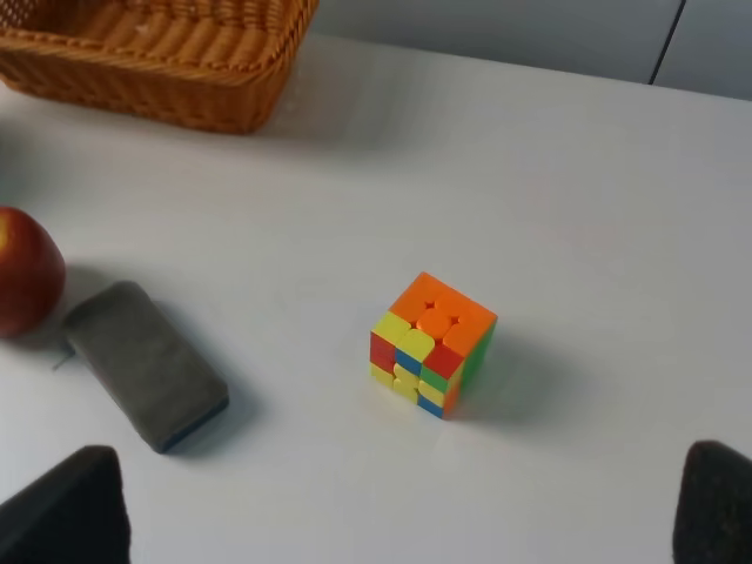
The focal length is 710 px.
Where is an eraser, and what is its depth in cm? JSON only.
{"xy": [147, 366], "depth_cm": 42.5}
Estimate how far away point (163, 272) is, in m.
0.499
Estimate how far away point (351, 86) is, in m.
0.614
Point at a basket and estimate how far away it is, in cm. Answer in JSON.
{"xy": [159, 59], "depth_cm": 50.5}
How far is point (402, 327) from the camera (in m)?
0.410
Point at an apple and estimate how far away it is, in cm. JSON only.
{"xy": [26, 273], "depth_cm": 42.9}
